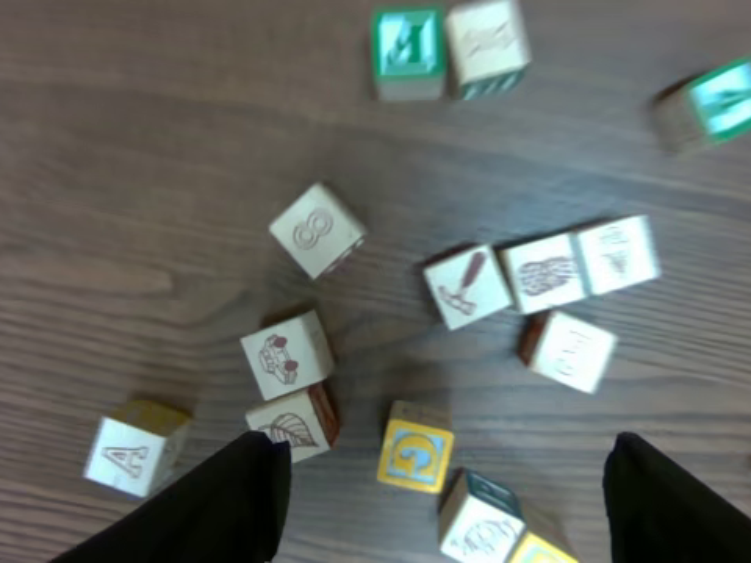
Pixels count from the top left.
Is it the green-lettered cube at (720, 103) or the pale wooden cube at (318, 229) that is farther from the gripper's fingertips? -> the green-lettered cube
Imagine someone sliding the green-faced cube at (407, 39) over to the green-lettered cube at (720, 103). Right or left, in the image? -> right
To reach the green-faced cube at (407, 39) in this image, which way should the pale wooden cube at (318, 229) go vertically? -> up
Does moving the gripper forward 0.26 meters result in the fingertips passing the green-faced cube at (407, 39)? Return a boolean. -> true
